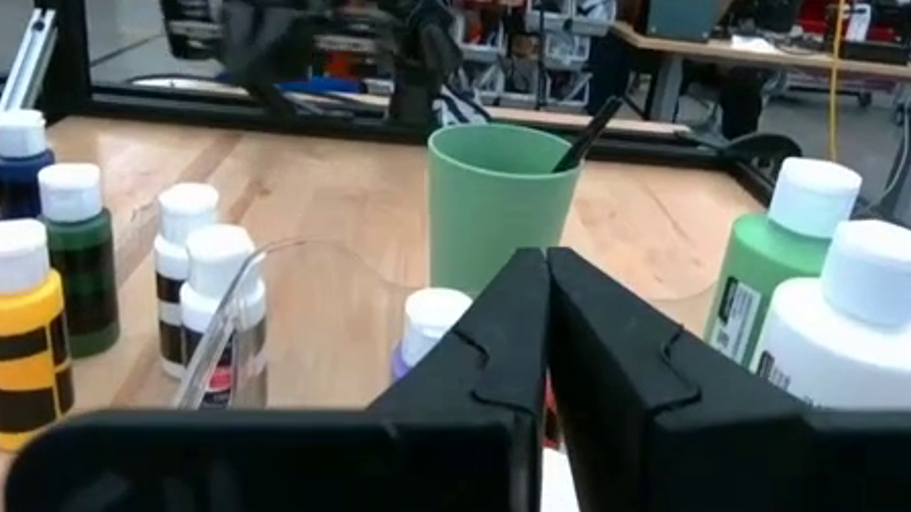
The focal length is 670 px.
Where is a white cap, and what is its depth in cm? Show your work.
Position in the image: (879, 266)
Edges: (860, 319), (895, 225)
Apparent span = √((895 - 860)² + (319 - 225)²) = 100 px
Actual span ≈ 3.1 cm
Depth = focal length × actual span / apparent span = 670 × 3.1 / 100 = 20.8 cm
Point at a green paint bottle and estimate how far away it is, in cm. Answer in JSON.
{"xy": [781, 239], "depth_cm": 24.7}
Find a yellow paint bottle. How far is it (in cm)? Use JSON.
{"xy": [15, 290], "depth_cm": 26.8}
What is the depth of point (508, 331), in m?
0.074
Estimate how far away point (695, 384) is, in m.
0.062
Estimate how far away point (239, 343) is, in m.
0.295
